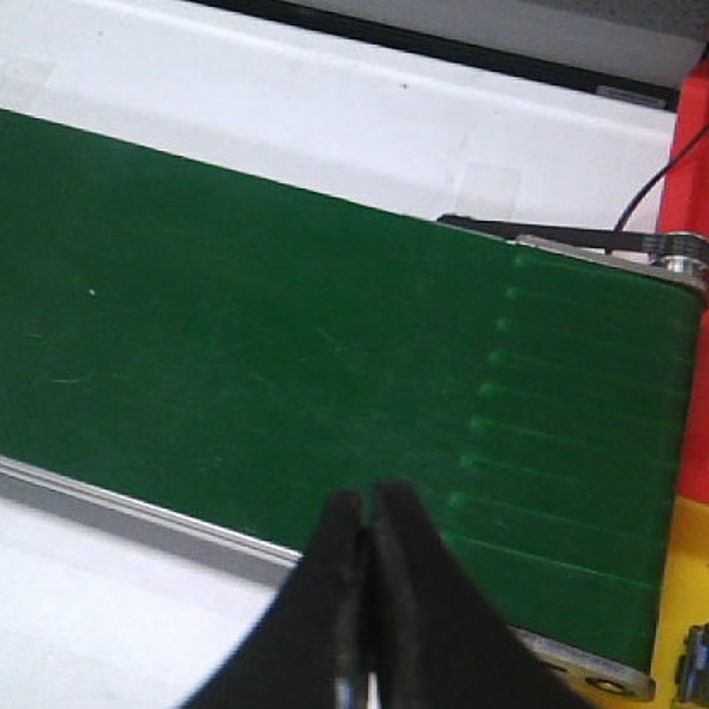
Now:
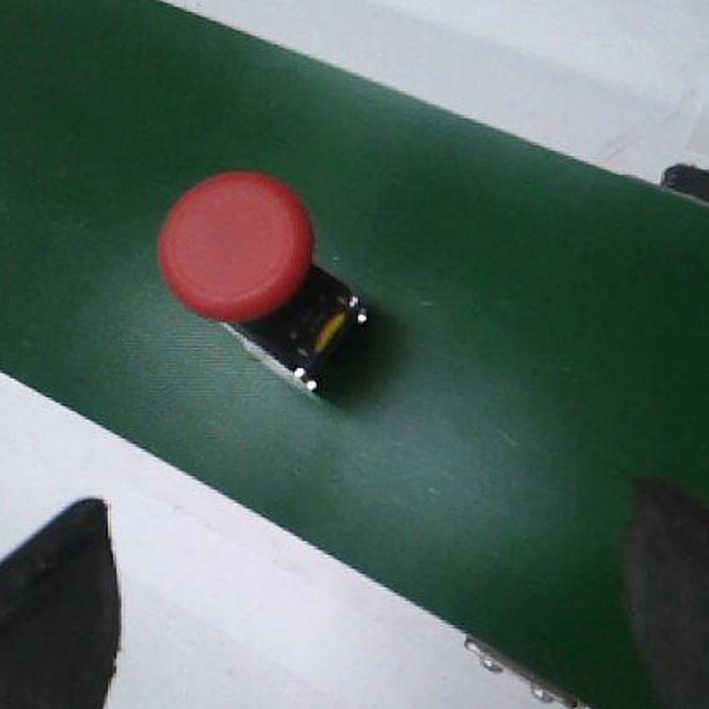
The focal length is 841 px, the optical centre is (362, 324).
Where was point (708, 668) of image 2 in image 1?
on the gripper
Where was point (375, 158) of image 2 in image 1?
[208, 216]
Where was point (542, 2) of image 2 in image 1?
[331, 121]
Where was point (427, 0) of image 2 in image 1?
[240, 124]
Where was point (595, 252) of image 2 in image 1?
[387, 268]
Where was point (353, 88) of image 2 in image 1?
[185, 168]
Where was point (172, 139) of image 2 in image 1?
[31, 216]
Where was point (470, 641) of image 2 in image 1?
hidden
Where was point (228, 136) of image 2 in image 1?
[81, 210]
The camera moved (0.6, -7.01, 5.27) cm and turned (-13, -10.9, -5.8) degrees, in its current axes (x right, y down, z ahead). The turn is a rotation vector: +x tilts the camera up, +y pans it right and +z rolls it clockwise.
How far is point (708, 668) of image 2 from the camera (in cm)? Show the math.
Same point in image 1: it moves with the camera, so can't triangulate
Estimated depth ≈ 9.2 cm
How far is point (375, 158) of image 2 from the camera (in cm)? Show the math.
Same point in image 1: (208, 216)
Lens distortion: small
Without the rotation = (208, 216) rotated by (13, 10.9, 5.8) degrees = (388, 8)
Disparity in y = 8 − 158 = -150 px
Pixels from centre = 8 − 324 = -316 px
Depth = (focal length × move down − pixels from centre × move ahead) ÷ disparity = (841 × (-7.01) − (-316) × 5.27) ÷ (-150) = (-5895.41 − (-1665.32)) ÷ (-150) = -4230.09 ÷ (-150) = 28.2 cm
